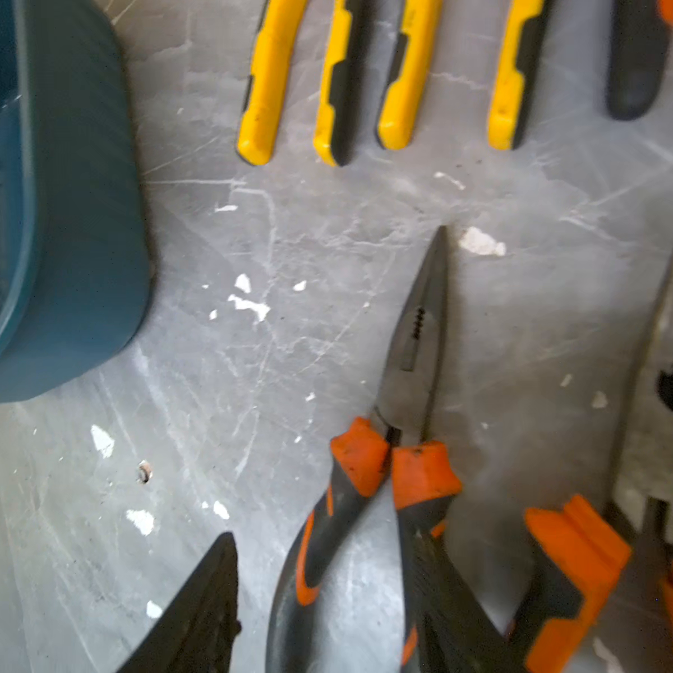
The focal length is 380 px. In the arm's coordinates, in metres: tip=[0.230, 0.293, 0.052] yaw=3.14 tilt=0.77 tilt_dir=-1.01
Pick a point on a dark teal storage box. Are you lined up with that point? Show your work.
Dark teal storage box: pixel (22, 260)
Where the gripper would land, going straight down: (377, 510)
Offset right in the image ≈ -0.112 m
Offset up in the image ≈ 0.083 m
Image right, in the arm's axes = (cos(yaw), sin(yaw)) = (cos(3.14), sin(3.14)) = (-1.000, 0.002)
Image up, in the arm's axes = (-sin(yaw), cos(yaw)) = (-0.002, -1.000)
Move = offset right · image right + offset up · image up = -0.112 · (-1.000, 0.002) + 0.083 · (-0.002, -1.000) = (0.112, -0.083) m
Goal = tip + move = (0.230, 0.293) + (0.112, -0.083) = (0.342, 0.210) m
Distance to move = √(0.112² + (-0.083)²) = 0.139 m
Lined up (within 0.02 m)? 0.139 ≥ 0.02, so no
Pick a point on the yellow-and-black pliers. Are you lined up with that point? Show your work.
Yellow-and-black pliers: pixel (396, 136)
Where the gripper would land, going straight down: (377, 510)
Offset right in the image ≈ 0.014 m
Offset up in the image ≈ 0.125 m
Image right, in the arm's axes = (cos(yaw), sin(yaw)) = (cos(3.14), sin(3.14)) = (-1.000, 0.002)
Image up, in the arm's axes = (-sin(yaw), cos(yaw)) = (-0.002, -1.000)
Move = offset right · image right + offset up · image up = 0.014 · (-1.000, 0.002) + 0.125 · (-0.002, -1.000) = (-0.014, -0.125) m
Goal = tip + move = (0.230, 0.293) + (-0.014, -0.125) = (0.216, 0.168) m
Distance to move = √((-0.014)² + (-0.125)²) = 0.126 m
Lined up (within 0.02 m)? 0.126 ≥ 0.02, so no
